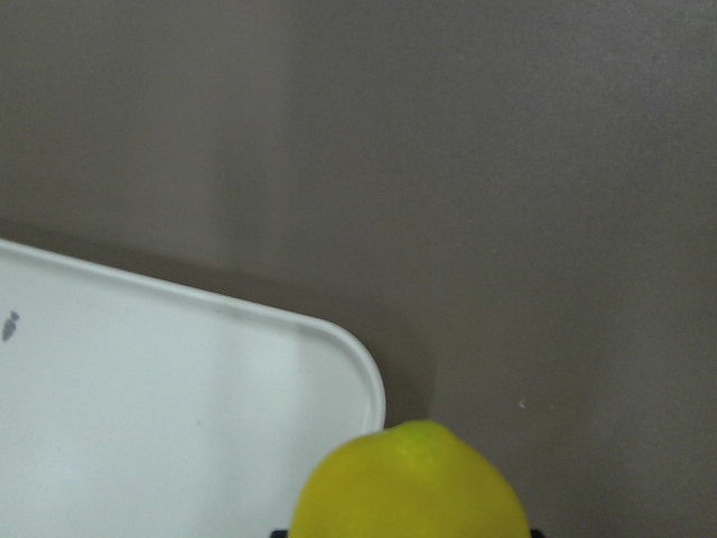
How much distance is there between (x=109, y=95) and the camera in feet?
0.73

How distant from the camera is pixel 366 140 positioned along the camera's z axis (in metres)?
0.20

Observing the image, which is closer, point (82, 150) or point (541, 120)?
point (541, 120)

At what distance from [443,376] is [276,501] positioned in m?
0.09

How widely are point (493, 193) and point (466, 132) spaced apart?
2.4cm

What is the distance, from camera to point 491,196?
0.631ft

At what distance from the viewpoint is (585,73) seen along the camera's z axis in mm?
179

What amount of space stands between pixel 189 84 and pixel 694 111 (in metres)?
0.19

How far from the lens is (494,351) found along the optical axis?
20.0 centimetres

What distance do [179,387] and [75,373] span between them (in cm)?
5.4

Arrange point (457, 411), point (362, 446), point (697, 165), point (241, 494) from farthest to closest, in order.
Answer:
point (241, 494), point (457, 411), point (697, 165), point (362, 446)

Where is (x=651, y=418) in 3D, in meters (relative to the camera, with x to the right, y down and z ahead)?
(0.108, 0.056, 0.192)

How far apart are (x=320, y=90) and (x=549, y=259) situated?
10.8 cm

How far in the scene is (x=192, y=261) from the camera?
0.23 meters

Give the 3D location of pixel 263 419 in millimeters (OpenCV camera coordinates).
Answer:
(-41, 65, 220)

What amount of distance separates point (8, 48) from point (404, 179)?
18.8 cm

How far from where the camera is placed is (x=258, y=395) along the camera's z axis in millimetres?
220

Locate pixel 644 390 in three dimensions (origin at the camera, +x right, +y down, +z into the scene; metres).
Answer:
(0.105, 0.045, 0.190)

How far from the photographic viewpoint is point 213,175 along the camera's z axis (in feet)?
0.71

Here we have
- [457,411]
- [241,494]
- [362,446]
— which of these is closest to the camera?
[362,446]

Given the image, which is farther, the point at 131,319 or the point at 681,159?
the point at 131,319

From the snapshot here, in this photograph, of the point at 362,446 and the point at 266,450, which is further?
the point at 266,450

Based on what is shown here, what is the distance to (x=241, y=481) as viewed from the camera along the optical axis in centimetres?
22.6
